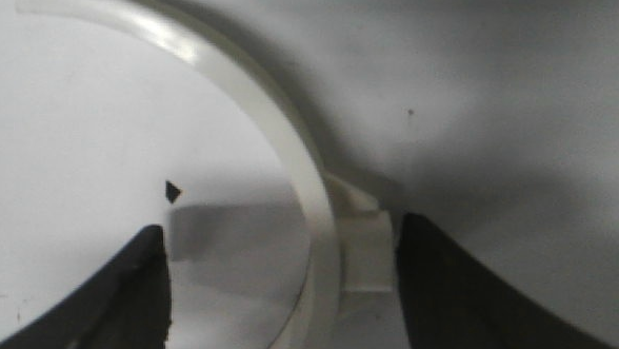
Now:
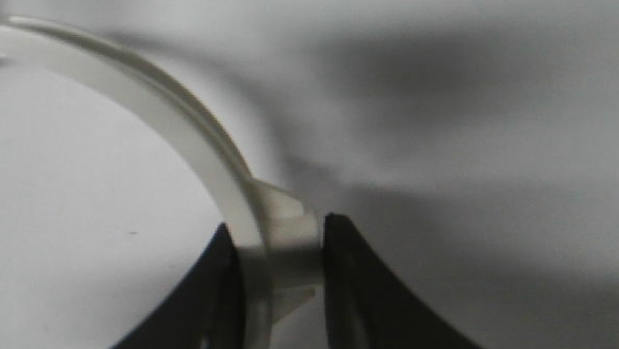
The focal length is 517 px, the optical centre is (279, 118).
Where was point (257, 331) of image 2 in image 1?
on the gripper
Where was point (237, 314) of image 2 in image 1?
on the gripper
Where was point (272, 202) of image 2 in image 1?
moved
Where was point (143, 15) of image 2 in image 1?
out of view
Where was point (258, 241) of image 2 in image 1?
moved
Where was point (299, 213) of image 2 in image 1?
moved
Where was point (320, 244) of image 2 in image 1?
on the gripper
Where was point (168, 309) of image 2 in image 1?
on the gripper
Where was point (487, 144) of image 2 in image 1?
out of view
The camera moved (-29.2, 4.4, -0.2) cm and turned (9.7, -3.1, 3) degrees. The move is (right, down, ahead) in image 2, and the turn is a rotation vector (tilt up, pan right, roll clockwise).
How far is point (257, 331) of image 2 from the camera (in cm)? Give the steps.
Same point in image 1: it moves with the camera, so can't triangulate
Depth by eye ≈ 9.9 cm
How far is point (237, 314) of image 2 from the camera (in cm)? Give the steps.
Same point in image 1: it moves with the camera, so can't triangulate
Depth by eye ≈ 7.7 cm
